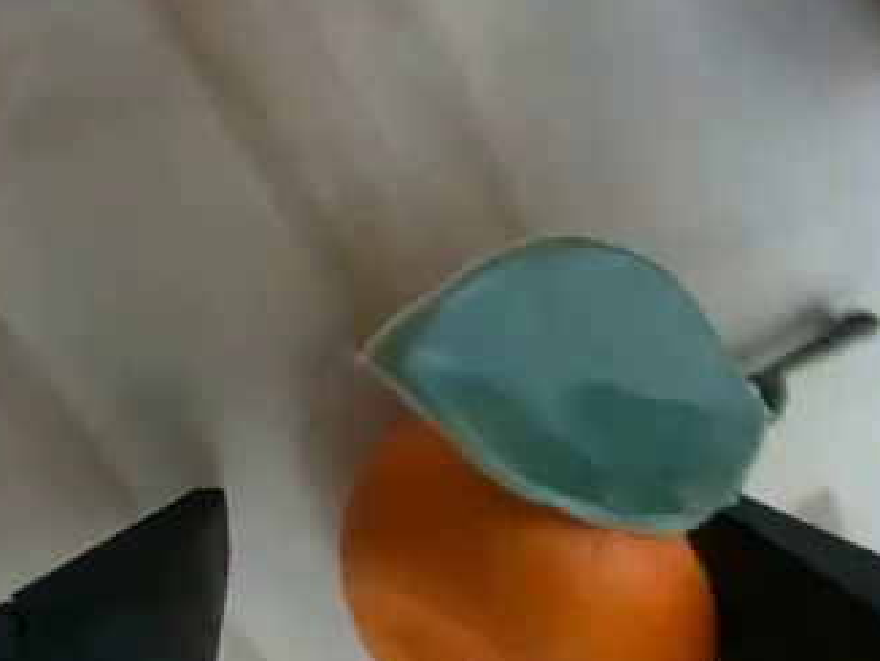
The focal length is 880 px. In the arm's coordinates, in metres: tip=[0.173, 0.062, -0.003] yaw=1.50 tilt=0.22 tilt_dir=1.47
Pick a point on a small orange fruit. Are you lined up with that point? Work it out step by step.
Small orange fruit: at (519, 608)
Going straight down, the gripper lands at: (479, 535)
Gap right in the image ≈ -0.003 m
Gap up in the image ≈ 0.006 m (measured in the arm's xy plane; from this camera angle, the point appears below the landing spot)
Image right, in the arm's axes = (cos(yaw), sin(yaw)) = (cos(1.50), sin(1.50)) = (0.071, 0.997)
Image up, in the arm's axes = (-sin(yaw), cos(yaw)) = (-0.997, 0.071)
Move = gap right * image right + gap up * image up = -0.003 * (0.071, 0.997) + 0.006 * (-0.997, 0.071) = (-0.006, -0.003) m
New position = tip + move = (0.173, 0.062) + (-0.006, -0.003) = (0.167, 0.059) m
Distance to move = sqrt((-0.006)^2 + (-0.003)^2) = 0.007 m
Lined up (within 0.02 m)? 0.007 < 0.02, so yes
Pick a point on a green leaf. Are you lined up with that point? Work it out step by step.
Green leaf: at (573, 403)
Going straight down, the gripper lands at: (479, 535)
Gap right in the image ≈ 0.002 m
Gap up in the image ≈ 0.025 m
Image right, in the arm's axes = (cos(yaw), sin(yaw)) = (cos(1.50), sin(1.50)) = (0.071, 0.997)
Image up, in the arm's axes = (-sin(yaw), cos(yaw)) = (-0.997, 0.071)
Move = gap right * image right + gap up * image up = 0.002 * (0.071, 0.997) + 0.025 * (-0.997, 0.071) = (-0.025, 0.004) m
New position = tip + move = (0.173, 0.062) + (-0.025, 0.004) = (0.148, 0.066) m
Distance to move = sqrt((-0.025)^2 + 0.004^2) = 0.025 m
Lined up (within 0.02 m)? 0.025 >= 0.02, so no
